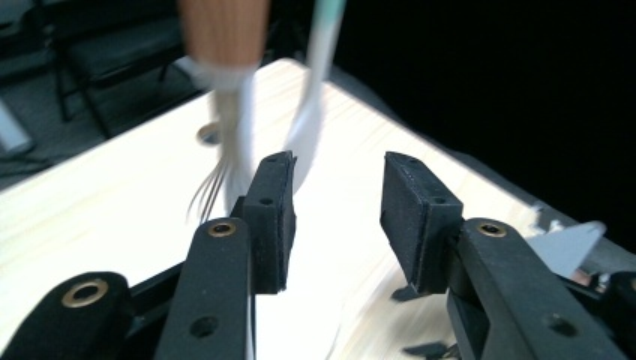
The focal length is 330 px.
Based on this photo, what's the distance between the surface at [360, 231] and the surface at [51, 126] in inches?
54.3 inches.
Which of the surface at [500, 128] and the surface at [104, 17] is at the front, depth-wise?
The surface at [500, 128].
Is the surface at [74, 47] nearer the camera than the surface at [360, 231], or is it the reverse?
The surface at [360, 231].
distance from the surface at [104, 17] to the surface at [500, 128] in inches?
44.6 inches.
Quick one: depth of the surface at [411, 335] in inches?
14.0 inches.
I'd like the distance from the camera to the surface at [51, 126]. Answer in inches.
48.9 inches.
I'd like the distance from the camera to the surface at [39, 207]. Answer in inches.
15.0 inches.
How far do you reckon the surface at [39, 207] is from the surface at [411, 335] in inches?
17.8 inches.
